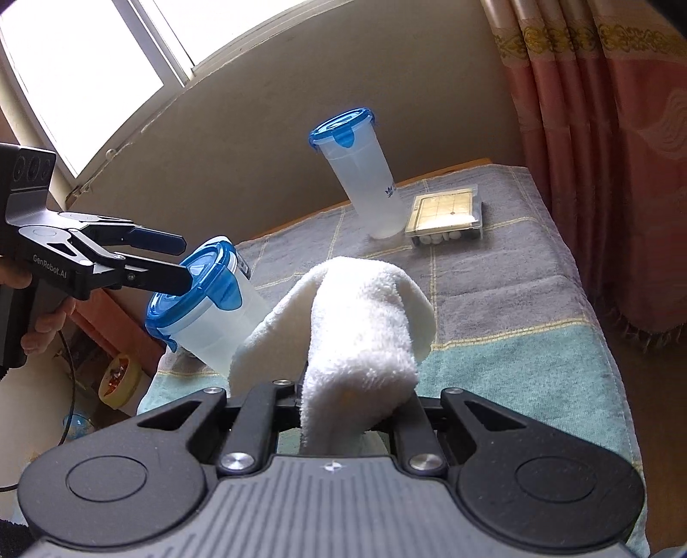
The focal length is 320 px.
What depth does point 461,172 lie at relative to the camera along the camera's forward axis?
45.2cm

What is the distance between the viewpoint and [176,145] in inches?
28.25

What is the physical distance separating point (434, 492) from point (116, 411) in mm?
1830

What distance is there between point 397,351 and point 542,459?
47mm

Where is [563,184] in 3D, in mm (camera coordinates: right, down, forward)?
(462, -223, 493)

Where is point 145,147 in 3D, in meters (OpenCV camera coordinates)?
(-0.527, -0.417, 0.722)

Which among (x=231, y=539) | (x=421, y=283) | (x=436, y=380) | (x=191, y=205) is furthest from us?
(x=191, y=205)

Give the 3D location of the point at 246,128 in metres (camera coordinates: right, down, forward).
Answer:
(-0.207, -0.403, 0.679)

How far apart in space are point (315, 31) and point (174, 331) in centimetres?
66.2

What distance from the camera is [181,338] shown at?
186 mm

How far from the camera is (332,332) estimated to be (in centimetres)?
9.0

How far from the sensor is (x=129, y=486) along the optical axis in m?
0.040

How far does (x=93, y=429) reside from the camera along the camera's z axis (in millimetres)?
1156

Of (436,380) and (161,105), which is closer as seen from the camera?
(436,380)

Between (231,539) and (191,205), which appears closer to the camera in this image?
(231,539)

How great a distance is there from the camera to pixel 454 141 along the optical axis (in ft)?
2.082

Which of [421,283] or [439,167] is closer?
[421,283]

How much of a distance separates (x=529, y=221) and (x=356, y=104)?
1.588 ft

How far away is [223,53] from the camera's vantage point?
66.0 centimetres

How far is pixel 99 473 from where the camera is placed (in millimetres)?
40

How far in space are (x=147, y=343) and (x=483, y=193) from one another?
1.488 meters

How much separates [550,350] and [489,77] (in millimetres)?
617

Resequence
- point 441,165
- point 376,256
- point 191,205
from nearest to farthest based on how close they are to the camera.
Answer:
point 376,256 < point 441,165 < point 191,205
